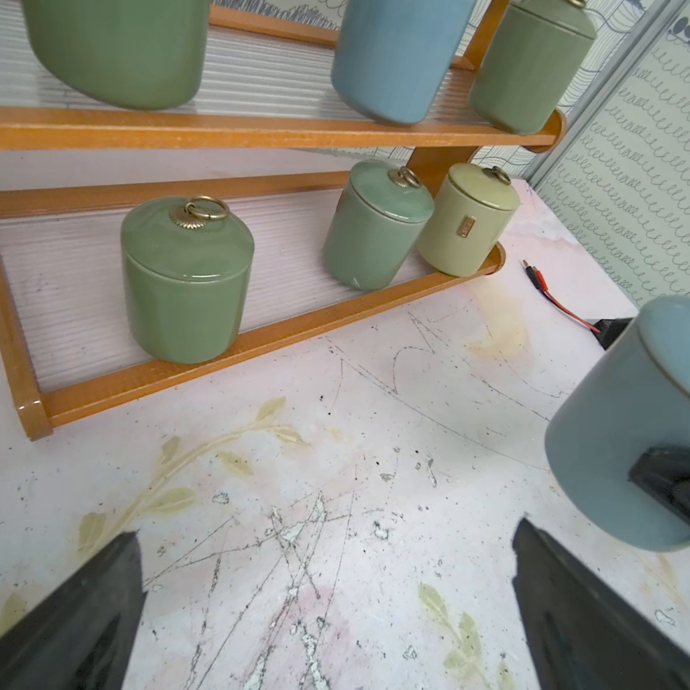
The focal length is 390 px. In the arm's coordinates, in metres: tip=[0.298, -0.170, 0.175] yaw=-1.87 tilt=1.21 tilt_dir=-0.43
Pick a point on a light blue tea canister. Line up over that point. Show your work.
Light blue tea canister: at (398, 37)
Spot straight below the gripper: (234, 633)
Gap right in the image ≈ 0.024 m
Gap up in the image ≈ 0.246 m
Image right, in the arm's axes = (cos(yaw), sin(yaw)) = (cos(-1.87), sin(-1.87)) = (-0.295, -0.956)
Image up, in the arm's axes = (-sin(yaw), cos(yaw)) = (0.956, -0.295)
Move = gap right · image right + gap up · image up = 0.024 · (-0.295, -0.956) + 0.246 · (0.956, -0.295) = (0.228, -0.096) m
Goal = tip + move = (0.298, -0.170) + (0.228, -0.096) = (0.526, -0.266) m
Length of the move = √(0.228² + (-0.096)²) = 0.247 m
Lined up before moving (within 0.02 m)? 0.247 ≥ 0.02, so no
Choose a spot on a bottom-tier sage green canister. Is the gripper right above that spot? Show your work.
Bottom-tier sage green canister: at (478, 197)
Spot straight below the gripper: (234, 633)
Gap right in the image ≈ 0.164 m
Gap up in the image ≈ 0.315 m
Image right, in the arm's axes = (cos(yaw), sin(yaw)) = (cos(-1.87), sin(-1.87)) = (-0.295, -0.956)
Image up, in the arm's axes = (-sin(yaw), cos(yaw)) = (0.956, -0.295)
Move = gap right · image right + gap up · image up = 0.164 · (-0.295, -0.956) + 0.315 · (0.956, -0.295) = (0.253, -0.250) m
Goal = tip + move = (0.298, -0.170) + (0.253, -0.250) = (0.551, -0.420) m
Length of the move = √(0.253² + (-0.250)²) = 0.356 m
Lined up (within 0.02 m)? 0.356 ≥ 0.02, so no
